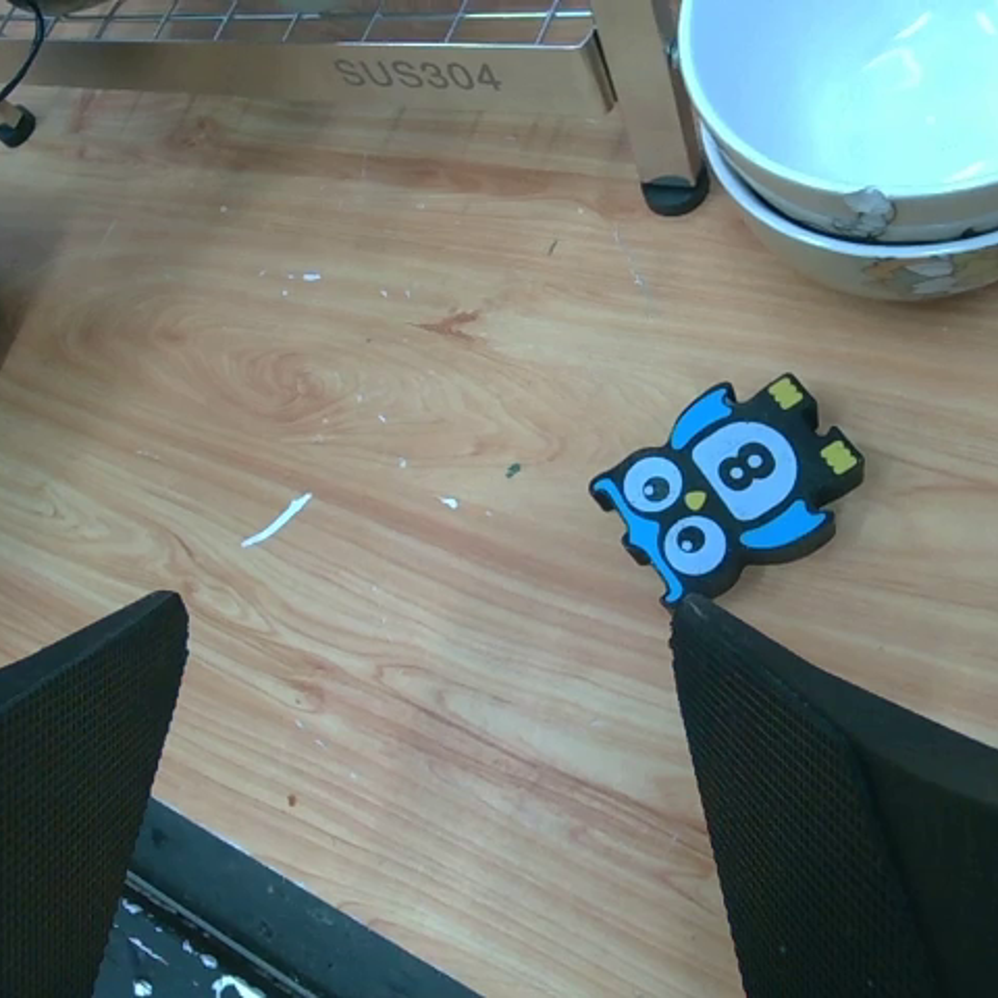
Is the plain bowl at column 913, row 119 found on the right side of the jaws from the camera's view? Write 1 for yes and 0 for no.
1

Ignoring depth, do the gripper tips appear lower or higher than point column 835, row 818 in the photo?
The gripper tips are higher in the photo.

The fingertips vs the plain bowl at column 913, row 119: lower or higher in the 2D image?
In the 2D image, the fingertips appear lower than the plain bowl at column 913, row 119.

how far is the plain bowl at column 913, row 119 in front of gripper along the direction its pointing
16.3 cm more.

